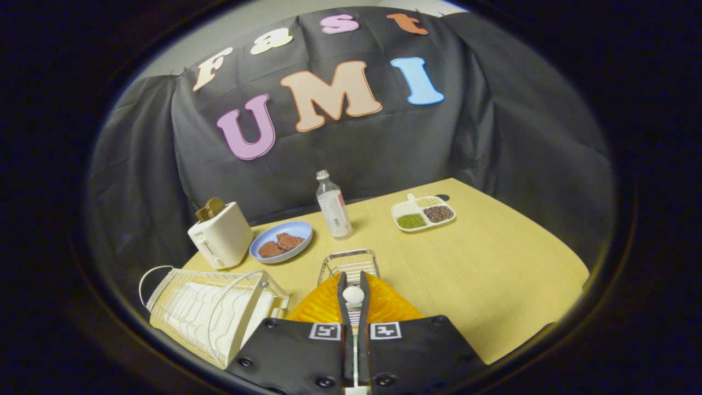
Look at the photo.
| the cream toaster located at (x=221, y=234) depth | 0.412 m |
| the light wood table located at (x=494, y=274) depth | 0.217 m |
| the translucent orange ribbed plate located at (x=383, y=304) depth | 0.091 m |
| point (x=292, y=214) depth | 0.846 m |
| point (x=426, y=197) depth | 0.537 m |
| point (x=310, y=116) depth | 0.654 m |
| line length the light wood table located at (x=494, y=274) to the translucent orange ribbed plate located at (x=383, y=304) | 0.269 m |
